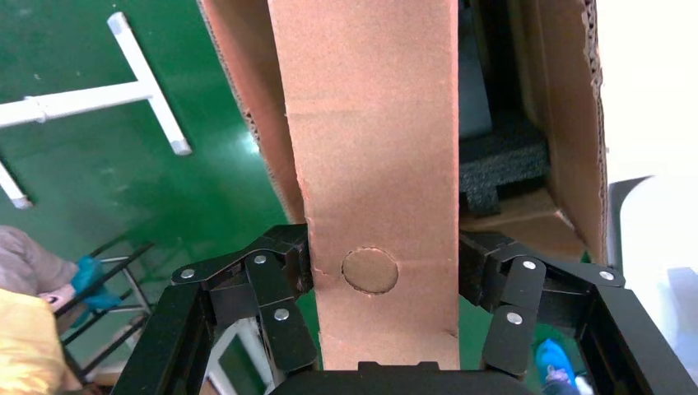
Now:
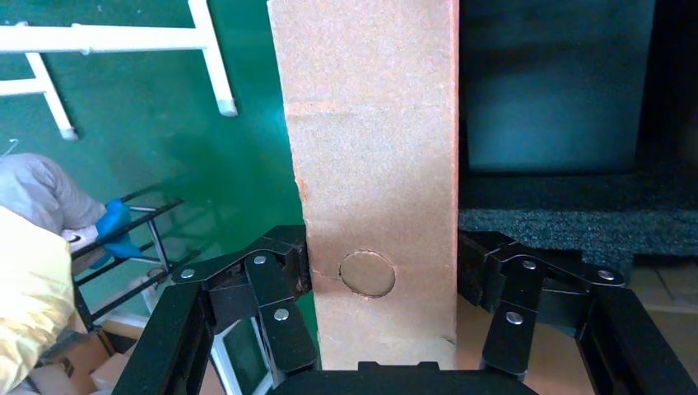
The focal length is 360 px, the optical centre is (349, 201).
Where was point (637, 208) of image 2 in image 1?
[484, 159]
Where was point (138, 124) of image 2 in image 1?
[95, 179]
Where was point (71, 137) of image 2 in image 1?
[25, 205]
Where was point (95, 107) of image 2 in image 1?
[47, 171]
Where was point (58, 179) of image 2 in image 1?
[27, 245]
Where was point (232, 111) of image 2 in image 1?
[186, 149]
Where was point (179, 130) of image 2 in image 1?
[137, 177]
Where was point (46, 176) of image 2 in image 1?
[14, 244]
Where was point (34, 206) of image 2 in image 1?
[8, 274]
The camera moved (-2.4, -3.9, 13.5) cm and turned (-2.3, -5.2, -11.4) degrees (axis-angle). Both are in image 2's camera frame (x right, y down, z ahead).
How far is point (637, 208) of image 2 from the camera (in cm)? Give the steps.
Match in image 1: (484, 159)
Lens distortion: small
Without the rotation = (484, 159) rotated by (2.3, 5.2, 11.4) degrees = (531, 175)
Disparity in x = 531 - 637 = -106 px
Pixels from centre = 531 - 349 = 182 px
Depth = (focal length * move right - pixels from centre * move ahead) / disparity = (360 * (-2.4) - 182 * 13.5) / (-106) = (-864 - 2457) / (-106) = -3321 / (-106) = 31.3 cm
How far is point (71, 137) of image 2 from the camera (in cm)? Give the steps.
Match in image 1: (25, 205)
Lens distortion: small
Without the rotation = (25, 205) rotated by (2.3, 5.2, 11.4) degrees = (85, 134)
Disparity in x = 85 - 71 = 14 px
Pixels from centre = 85 - 349 = -264 px
Depth = (focal length * move right - pixels from centre * move ahead) / disparity = (360 * (-2.4) - (-264) * 13.5) / 14 = (-864 - (-3564)) / 14 = 2700 / 14 = 192.9 cm
